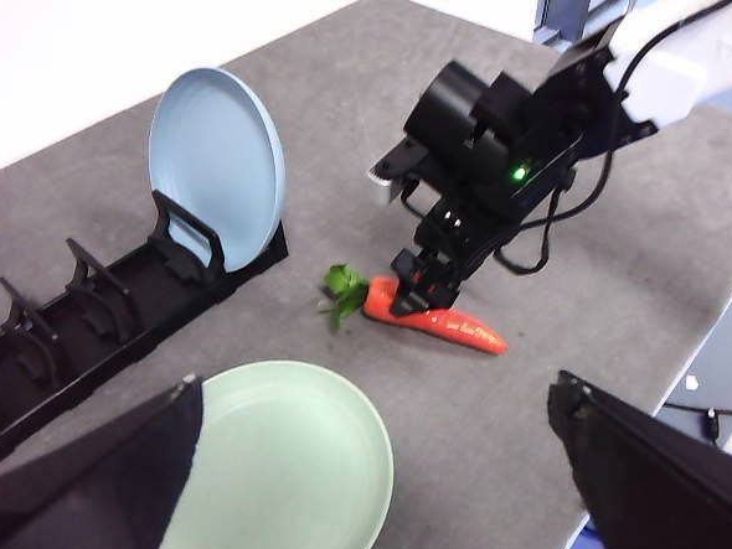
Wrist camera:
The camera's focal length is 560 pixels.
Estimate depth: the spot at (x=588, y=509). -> I'd say 116mm.
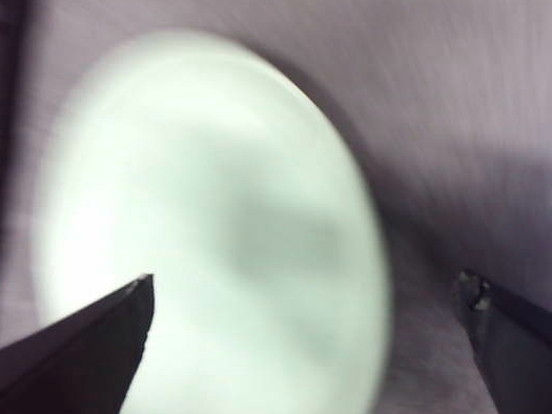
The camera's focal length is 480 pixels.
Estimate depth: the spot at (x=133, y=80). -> I'd say 240mm.
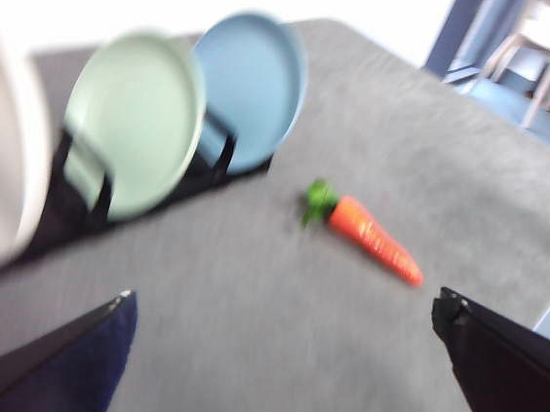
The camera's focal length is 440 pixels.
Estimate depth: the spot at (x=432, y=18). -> I'd say 1411mm.
